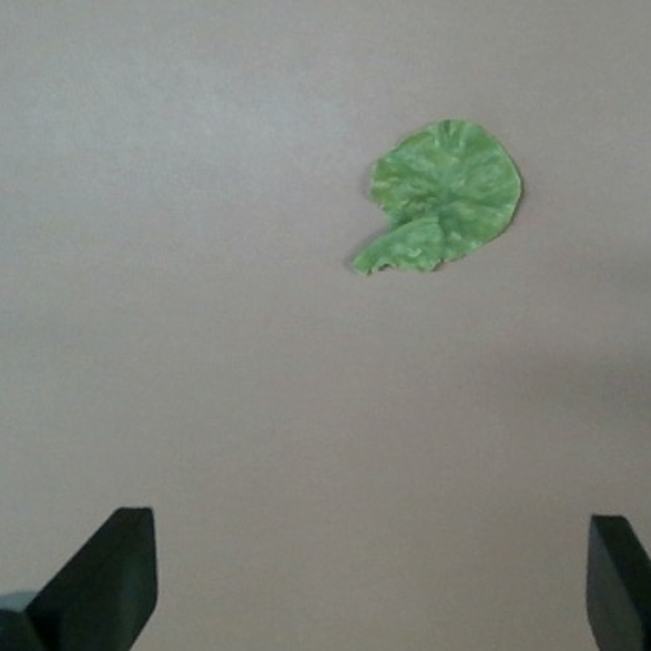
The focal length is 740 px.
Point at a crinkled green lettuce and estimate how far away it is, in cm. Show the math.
Position in the image: (445, 186)
Opposite edges: (398, 145), (455, 259)
Apparent span = sqrt((455 - 398)^2 + (259 - 145)^2) = 127 px
Real span: about 10.1 cm
Distance from the camera = focal length * real span / apparent span = 740 * 10.1 / 127 = 58.9 cm
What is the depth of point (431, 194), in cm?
58.3
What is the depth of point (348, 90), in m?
0.583
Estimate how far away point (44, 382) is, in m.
0.619
